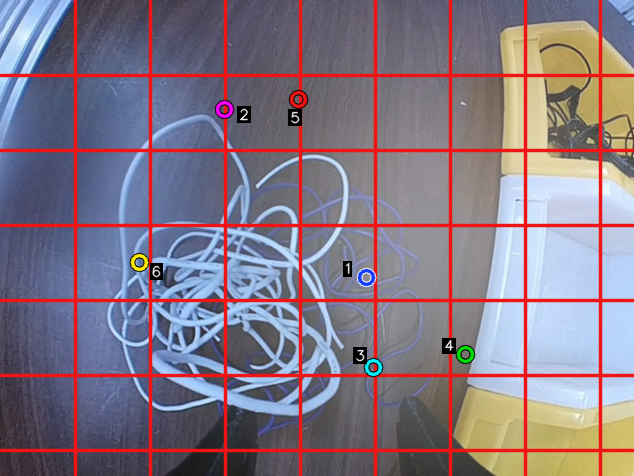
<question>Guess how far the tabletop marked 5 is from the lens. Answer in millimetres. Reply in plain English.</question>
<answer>180 millimetres or so.</answer>
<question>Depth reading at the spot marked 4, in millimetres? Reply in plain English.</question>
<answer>Close to 189 millimetres.</answer>
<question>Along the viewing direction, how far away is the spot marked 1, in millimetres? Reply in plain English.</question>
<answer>Around 179 millimetres.</answer>
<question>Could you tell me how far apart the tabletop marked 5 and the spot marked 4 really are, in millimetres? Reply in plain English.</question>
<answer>Around 183 millimetres.</answer>
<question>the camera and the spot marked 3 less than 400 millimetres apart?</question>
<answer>Yep</answer>
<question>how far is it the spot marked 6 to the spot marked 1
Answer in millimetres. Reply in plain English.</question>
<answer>My estimate is 120 millimetres.</answer>
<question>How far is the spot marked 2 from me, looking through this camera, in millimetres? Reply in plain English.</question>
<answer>It's 171 millimetres away.</answer>
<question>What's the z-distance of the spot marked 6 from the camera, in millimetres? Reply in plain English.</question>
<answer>153 millimetres.</answer>
